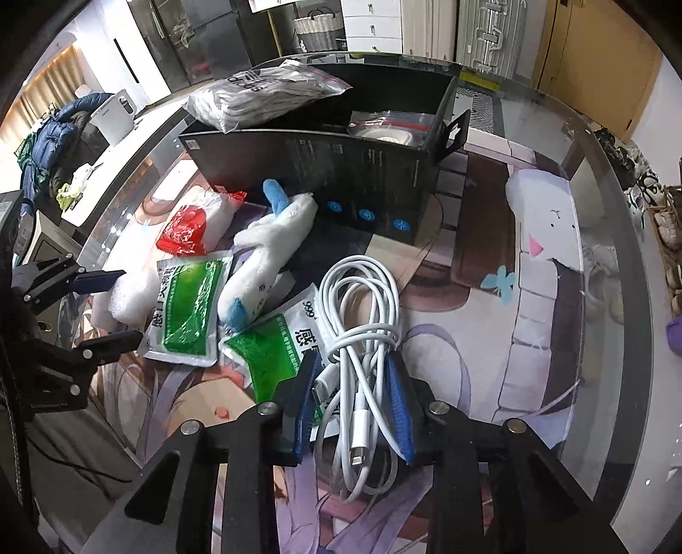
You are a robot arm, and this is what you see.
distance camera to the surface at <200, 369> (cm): 14.2
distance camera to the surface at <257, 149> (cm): 12.7
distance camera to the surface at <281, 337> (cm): 13.7
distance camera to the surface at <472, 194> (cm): 17.4
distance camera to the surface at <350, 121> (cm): 19.5
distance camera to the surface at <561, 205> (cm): 16.6
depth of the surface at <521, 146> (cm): 19.8
